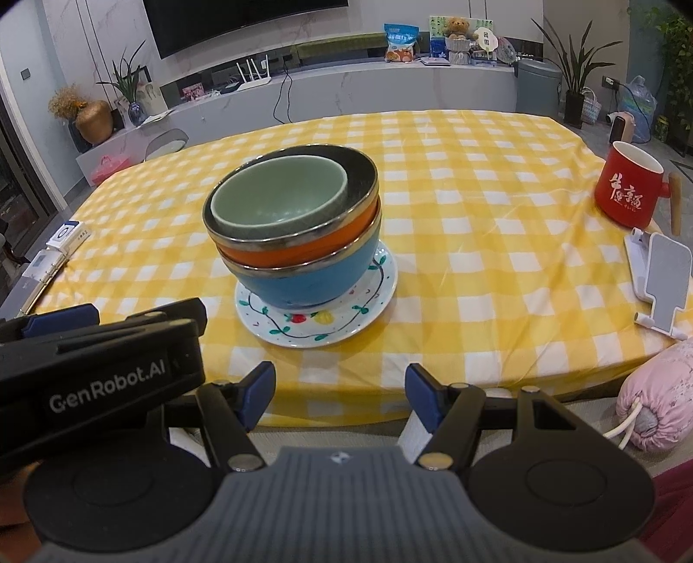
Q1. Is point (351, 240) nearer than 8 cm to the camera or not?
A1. no

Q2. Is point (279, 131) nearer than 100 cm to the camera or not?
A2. yes

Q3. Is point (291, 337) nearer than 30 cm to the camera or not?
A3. yes

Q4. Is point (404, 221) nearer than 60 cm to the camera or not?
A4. yes

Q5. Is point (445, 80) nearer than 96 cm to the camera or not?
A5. no

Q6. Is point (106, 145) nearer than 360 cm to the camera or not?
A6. yes

